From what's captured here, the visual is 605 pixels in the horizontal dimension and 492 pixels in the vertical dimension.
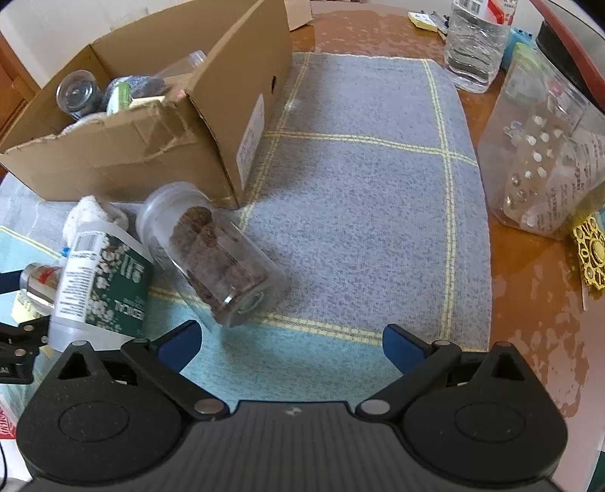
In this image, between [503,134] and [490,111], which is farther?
[490,111]

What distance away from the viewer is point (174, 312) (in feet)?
0.58

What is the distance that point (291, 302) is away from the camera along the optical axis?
16.9 cm

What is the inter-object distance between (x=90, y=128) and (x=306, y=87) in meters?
0.21

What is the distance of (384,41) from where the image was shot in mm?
288

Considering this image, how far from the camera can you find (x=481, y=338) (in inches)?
5.63

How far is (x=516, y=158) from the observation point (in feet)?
0.50

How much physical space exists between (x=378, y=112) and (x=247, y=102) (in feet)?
0.41

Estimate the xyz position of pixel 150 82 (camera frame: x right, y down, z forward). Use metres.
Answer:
(-0.169, -0.210, 0.254)

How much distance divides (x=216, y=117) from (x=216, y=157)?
2.5 cm

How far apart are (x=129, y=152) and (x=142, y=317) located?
0.11 meters

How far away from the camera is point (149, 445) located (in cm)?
4.0

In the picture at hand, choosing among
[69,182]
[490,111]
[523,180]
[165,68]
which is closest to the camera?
[523,180]

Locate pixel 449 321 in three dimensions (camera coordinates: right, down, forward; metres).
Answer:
(0.096, 0.038, 0.150)

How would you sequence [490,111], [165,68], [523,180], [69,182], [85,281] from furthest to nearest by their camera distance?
1. [165,68]
2. [490,111]
3. [69,182]
4. [523,180]
5. [85,281]

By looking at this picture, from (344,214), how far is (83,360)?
169 mm

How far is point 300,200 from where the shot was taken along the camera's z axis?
196 millimetres

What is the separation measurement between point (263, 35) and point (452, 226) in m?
0.20

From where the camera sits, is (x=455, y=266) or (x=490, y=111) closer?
(x=455, y=266)

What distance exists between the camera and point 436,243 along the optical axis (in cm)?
17.0

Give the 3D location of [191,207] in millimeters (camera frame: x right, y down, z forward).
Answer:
(-59, -30, 155)

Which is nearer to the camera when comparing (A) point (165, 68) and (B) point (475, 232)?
(B) point (475, 232)

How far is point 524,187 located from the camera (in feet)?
0.50
